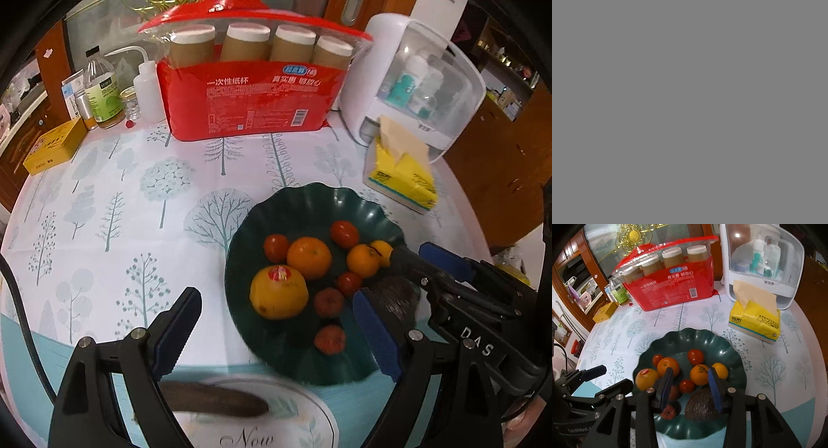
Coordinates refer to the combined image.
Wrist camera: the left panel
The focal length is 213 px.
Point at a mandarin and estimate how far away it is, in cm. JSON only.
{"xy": [362, 260], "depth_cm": 21.9}
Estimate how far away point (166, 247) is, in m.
0.23
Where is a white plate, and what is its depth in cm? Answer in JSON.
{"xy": [303, 406], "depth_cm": 17.0}
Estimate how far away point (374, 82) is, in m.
0.25
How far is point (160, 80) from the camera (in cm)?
19.6
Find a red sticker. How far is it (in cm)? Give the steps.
Position in the image: (279, 274)
Endpoints: (267, 272), (291, 272)
Size in pixels = 291 − 267 = 24 px
True size ≈ 2.1 cm
Depth = focal length × true size ÷ size in pixels = 213 × 2.1 ÷ 24 = 18.6 cm
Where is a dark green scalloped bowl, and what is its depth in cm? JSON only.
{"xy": [293, 206], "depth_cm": 26.0}
